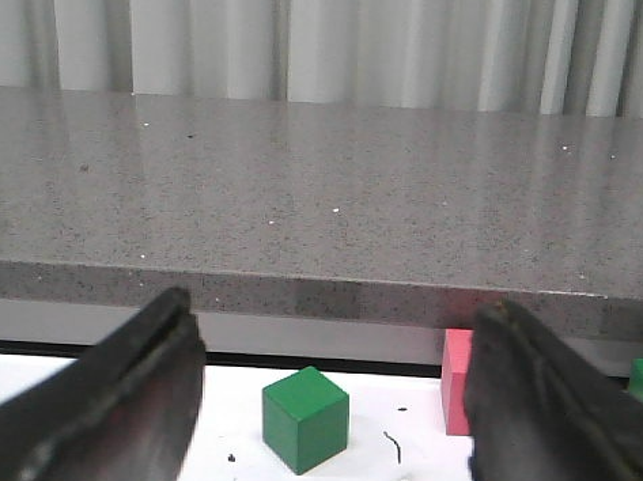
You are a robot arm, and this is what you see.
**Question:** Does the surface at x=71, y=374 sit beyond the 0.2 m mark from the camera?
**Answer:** no

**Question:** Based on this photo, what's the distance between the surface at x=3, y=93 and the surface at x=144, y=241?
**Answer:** 0.70 m

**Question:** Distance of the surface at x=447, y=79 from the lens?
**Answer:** 1.16 m

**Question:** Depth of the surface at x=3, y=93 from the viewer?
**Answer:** 1.17 m

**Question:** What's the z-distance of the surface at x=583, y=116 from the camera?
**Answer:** 1.12 m

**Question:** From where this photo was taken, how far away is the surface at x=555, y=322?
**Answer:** 0.58 m

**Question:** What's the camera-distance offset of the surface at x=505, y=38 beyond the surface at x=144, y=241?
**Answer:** 0.44 m

